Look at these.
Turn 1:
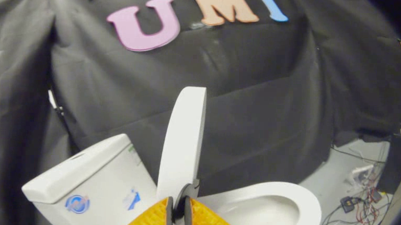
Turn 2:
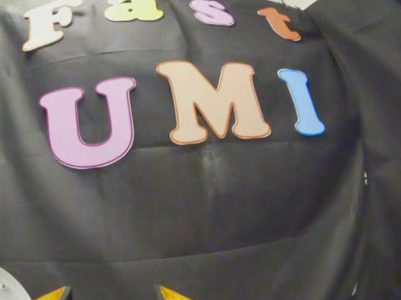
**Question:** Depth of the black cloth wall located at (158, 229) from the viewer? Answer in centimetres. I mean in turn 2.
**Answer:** It's roughly 66.0 cm from the lens.

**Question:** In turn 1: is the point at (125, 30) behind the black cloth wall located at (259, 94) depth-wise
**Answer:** no

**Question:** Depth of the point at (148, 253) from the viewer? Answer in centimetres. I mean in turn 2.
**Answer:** 63.3 cm from the camera.

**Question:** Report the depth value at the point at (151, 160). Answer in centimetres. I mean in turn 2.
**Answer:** Its depth is about 70.3 cm.

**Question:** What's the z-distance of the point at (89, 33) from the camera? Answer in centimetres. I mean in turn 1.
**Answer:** Its depth is about 58.6 cm.

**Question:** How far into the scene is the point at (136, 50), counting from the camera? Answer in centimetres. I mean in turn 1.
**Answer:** It's about 64.8 cm away.

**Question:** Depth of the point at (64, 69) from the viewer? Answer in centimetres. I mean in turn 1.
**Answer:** About 55.0 cm.

